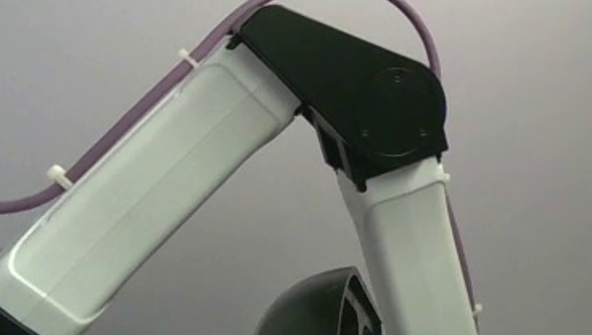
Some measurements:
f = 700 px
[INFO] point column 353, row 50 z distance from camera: 14.8 inches
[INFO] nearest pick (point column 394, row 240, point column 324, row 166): point column 394, row 240
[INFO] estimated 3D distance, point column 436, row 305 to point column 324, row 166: 14.3 inches
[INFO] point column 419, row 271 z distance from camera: 17.0 inches
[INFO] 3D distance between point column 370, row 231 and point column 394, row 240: 0.6 inches
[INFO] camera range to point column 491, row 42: 29.3 inches
